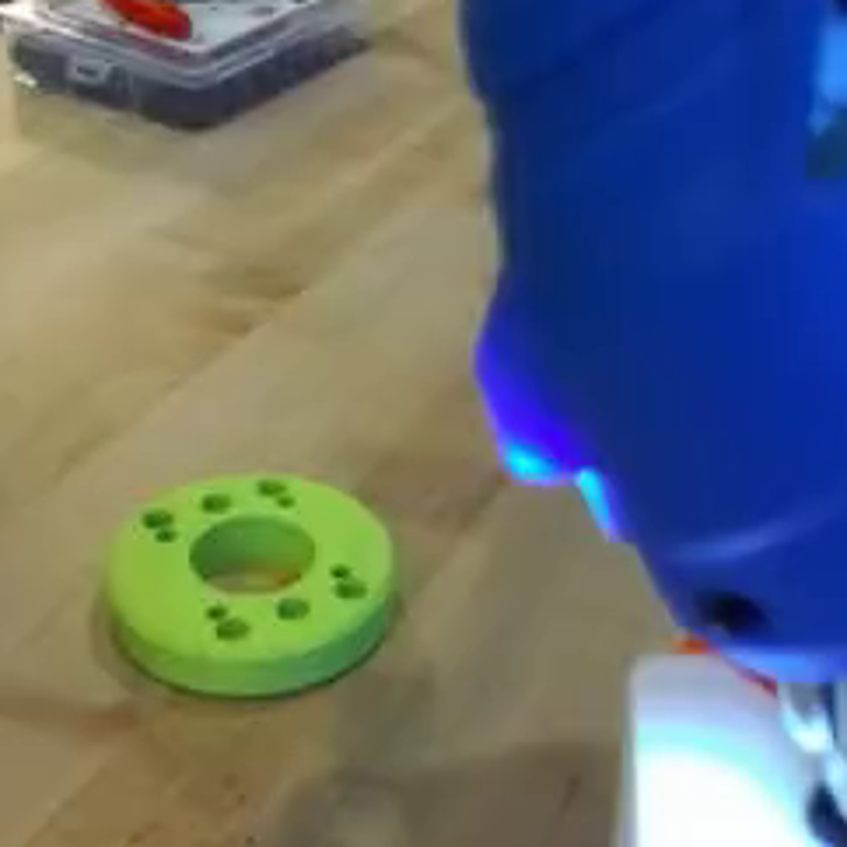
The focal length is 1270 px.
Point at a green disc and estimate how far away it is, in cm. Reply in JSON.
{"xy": [250, 565], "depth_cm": 41.3}
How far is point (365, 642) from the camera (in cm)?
38.5
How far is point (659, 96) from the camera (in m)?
0.084
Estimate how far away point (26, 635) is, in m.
0.383
